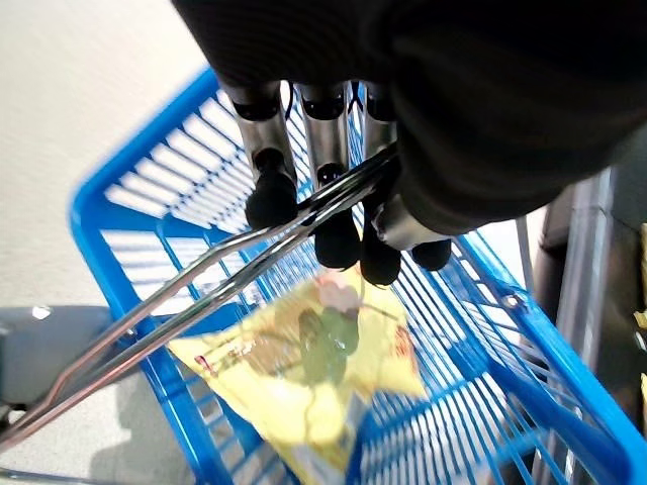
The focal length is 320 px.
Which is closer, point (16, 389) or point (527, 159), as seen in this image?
point (527, 159)

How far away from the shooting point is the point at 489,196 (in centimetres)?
6.6

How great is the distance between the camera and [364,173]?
0.377ft

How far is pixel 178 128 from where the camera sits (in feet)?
0.802

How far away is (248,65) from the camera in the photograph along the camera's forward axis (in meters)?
0.070

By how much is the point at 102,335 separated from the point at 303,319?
0.540 ft

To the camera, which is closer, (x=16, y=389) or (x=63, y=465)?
(x=16, y=389)

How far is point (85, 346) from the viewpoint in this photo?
9.31 inches

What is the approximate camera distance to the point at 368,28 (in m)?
0.056

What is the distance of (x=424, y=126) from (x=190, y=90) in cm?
22.1

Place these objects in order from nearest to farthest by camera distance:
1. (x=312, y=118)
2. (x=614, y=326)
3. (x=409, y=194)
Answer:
(x=409, y=194)
(x=312, y=118)
(x=614, y=326)

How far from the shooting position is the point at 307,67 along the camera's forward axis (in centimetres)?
6.8

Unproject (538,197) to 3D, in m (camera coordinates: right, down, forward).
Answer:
(0.042, -0.013, 0.065)

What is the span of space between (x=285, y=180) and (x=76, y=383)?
0.541 ft

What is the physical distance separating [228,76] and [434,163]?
5.2cm

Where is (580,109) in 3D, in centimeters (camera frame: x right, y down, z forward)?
(3.6, -2.2, 4.5)

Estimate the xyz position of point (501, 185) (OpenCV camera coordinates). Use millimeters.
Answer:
(33, -15, 62)

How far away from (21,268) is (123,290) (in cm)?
39.4

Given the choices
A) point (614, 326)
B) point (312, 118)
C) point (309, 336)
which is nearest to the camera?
point (312, 118)

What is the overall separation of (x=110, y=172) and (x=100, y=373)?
0.533ft

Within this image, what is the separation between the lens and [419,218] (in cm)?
8.7

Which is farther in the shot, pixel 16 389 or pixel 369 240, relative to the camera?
pixel 16 389

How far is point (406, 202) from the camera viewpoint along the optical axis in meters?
0.085
